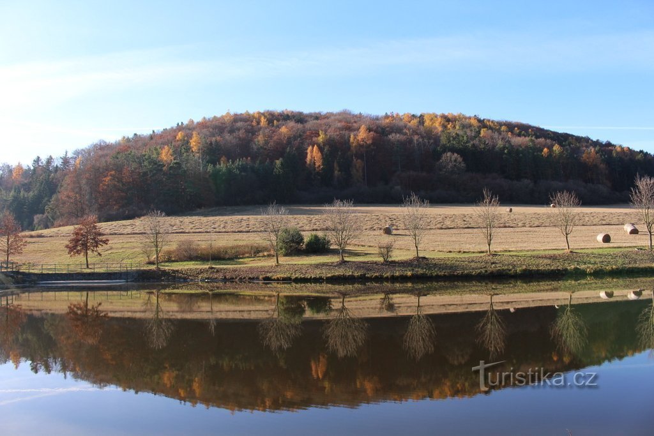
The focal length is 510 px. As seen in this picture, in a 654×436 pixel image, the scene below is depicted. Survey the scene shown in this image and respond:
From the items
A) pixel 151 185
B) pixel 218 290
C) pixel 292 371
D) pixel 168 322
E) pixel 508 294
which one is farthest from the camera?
pixel 151 185

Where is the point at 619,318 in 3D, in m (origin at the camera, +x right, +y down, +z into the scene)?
(11.95, 4.09, 20.75)

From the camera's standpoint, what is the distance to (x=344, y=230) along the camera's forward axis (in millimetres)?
40469

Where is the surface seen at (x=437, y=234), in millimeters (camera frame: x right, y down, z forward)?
(10667, 1598, 48938)

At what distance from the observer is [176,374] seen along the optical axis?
15414 mm

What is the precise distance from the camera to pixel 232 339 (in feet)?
64.2

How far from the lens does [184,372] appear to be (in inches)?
613

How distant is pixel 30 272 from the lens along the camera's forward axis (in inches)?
1644

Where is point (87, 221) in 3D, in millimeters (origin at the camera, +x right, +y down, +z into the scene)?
(-21569, 288, 45844)

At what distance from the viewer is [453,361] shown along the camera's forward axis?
50.4 ft

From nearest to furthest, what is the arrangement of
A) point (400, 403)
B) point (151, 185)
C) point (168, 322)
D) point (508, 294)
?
point (400, 403), point (168, 322), point (508, 294), point (151, 185)

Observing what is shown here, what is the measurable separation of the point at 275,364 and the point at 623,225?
47.5 metres

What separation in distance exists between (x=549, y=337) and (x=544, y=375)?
4.45 metres

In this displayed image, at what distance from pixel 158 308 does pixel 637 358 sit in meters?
22.2

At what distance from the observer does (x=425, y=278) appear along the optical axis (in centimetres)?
3612

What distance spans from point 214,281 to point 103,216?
36.0 metres

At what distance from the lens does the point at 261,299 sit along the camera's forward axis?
30.2 meters

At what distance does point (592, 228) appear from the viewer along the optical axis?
164 ft

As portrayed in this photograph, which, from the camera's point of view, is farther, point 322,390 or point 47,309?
point 47,309

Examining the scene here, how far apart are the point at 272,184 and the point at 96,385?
63747 millimetres

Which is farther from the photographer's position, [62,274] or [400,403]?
[62,274]

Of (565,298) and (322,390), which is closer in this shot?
(322,390)

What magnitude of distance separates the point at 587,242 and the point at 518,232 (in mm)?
6685
